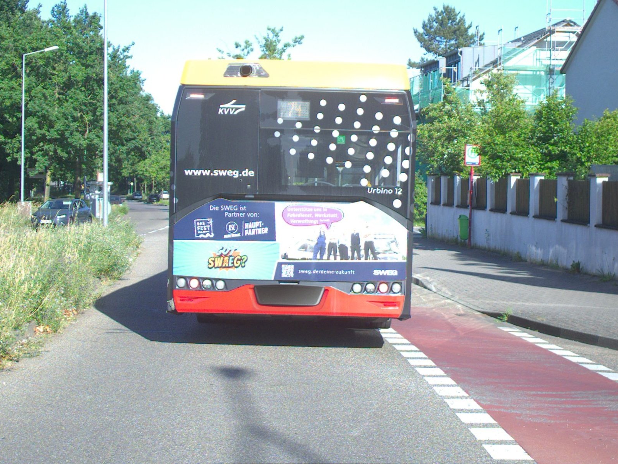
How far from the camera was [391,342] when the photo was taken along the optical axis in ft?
50.3

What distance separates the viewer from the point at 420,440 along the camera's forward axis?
8.97 metres

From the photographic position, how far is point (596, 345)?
1604 centimetres

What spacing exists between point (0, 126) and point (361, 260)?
60402mm

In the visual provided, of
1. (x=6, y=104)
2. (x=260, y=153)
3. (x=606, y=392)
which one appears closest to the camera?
(x=606, y=392)

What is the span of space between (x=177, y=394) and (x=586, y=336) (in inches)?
284

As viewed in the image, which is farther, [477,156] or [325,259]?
[477,156]

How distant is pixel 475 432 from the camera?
9345 mm

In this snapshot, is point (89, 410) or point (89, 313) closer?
point (89, 410)

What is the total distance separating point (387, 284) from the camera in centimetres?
1331

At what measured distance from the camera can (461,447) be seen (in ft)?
28.5

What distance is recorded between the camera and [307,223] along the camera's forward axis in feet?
43.4

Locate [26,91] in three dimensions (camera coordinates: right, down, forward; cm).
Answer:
(-1446, -710, 6756)

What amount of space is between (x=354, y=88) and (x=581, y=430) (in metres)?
4.89

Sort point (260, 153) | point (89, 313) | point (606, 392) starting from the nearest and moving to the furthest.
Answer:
point (606, 392)
point (260, 153)
point (89, 313)

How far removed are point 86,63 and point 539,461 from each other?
63.0 meters

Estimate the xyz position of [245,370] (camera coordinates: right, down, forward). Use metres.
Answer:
(-0.60, 1.30, 12.50)

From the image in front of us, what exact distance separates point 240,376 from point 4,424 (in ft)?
10.4

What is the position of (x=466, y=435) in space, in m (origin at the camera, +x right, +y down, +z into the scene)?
(1.09, 1.41, 9.23)

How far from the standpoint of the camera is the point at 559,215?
3091 cm

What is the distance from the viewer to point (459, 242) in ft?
138

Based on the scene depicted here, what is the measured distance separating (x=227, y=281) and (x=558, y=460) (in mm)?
5584

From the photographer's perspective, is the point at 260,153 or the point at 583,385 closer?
the point at 583,385
